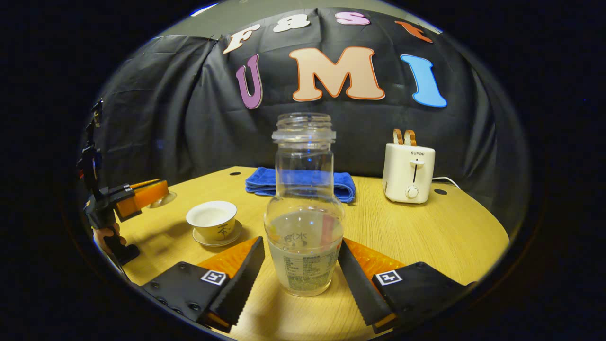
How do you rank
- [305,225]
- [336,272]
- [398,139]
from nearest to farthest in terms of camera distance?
[305,225]
[336,272]
[398,139]

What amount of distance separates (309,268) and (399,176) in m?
0.329

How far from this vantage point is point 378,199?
1.248 ft

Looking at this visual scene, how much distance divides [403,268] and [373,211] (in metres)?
0.266

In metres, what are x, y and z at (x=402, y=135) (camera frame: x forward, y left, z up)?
(0.468, -0.371, 0.167)

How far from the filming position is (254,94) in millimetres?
573

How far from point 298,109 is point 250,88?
11.99 inches

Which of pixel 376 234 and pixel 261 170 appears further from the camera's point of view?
pixel 261 170

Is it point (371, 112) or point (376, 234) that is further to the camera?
point (371, 112)

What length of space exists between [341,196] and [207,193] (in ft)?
1.378

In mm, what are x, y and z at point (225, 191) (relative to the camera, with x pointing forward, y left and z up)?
(452, 265, -64)

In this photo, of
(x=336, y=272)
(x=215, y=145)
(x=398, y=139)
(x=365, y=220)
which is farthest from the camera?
(x=215, y=145)

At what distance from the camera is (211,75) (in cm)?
60.7

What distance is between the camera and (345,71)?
44.5cm

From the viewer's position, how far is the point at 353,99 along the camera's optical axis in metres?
0.488

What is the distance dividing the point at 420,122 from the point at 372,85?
24.5 cm

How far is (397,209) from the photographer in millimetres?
308

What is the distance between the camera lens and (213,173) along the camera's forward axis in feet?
2.322

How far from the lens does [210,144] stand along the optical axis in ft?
2.509

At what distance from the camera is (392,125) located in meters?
0.472

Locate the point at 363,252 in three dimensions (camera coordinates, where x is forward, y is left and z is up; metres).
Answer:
(0.107, -0.051, -0.077)

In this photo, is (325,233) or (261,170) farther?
(261,170)

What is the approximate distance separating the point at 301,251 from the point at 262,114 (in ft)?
2.263
